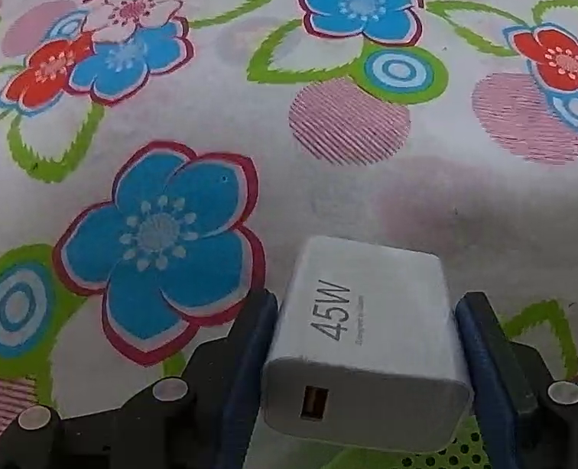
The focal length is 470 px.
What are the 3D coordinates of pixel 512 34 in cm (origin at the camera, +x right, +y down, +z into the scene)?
(12.9, -11.6, 23.4)

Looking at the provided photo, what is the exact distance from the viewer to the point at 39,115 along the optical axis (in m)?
0.218

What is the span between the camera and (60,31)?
0.862 feet

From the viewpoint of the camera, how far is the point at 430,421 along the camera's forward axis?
9.2cm

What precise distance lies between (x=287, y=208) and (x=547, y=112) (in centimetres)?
13.6

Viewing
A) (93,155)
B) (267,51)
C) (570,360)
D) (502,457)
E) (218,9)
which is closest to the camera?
(502,457)

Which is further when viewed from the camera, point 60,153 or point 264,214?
point 60,153

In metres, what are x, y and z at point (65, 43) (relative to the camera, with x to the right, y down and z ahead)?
(-0.144, -0.112, 0.253)

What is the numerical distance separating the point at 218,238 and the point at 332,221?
0.043 meters

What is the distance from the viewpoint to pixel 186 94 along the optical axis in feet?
0.712

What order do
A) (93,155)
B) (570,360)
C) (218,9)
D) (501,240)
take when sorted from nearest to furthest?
(570,360)
(501,240)
(93,155)
(218,9)

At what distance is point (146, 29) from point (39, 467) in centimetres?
25.2

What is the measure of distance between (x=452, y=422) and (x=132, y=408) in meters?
0.065

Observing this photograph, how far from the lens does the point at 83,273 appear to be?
168 millimetres

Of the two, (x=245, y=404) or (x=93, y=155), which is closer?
(x=245, y=404)

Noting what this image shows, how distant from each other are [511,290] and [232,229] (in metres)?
0.103

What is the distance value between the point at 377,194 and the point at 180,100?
4.16 inches

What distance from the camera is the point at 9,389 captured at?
14.3 centimetres

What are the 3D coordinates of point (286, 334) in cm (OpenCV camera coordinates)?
(-0.1, 2.1, 9.7)

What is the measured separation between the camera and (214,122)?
0.206 m

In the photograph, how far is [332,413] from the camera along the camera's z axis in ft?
0.309

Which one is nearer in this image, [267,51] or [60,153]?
[60,153]

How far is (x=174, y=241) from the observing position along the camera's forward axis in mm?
173
